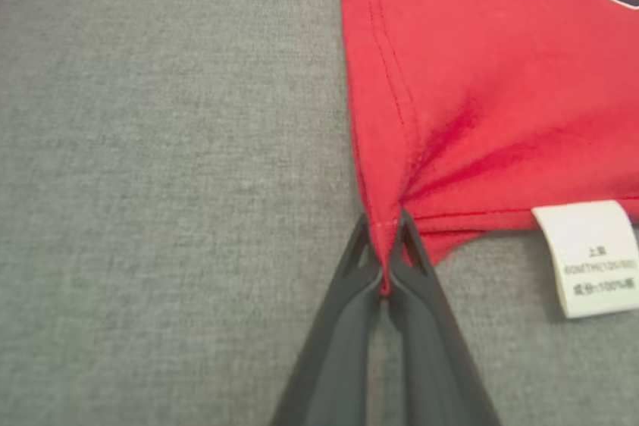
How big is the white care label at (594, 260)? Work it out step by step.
Actual size: about 3.1 cm
Opposite edges: (577, 203), (610, 313)
Apparent size = sqrt((610 - 577)^2 + (313 - 203)^2) = 115 px
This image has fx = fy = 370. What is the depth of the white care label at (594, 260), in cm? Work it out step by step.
Depth = focal length * actual size / apparent size = 370 * 3.1 / 115 = 10.0 cm
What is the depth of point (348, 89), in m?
0.135
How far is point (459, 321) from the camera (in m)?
0.095
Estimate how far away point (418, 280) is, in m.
0.079
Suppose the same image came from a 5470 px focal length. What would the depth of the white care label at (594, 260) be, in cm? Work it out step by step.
Depth = focal length * actual size / apparent size = 5470 * 3.1 / 115 = 147.5 cm
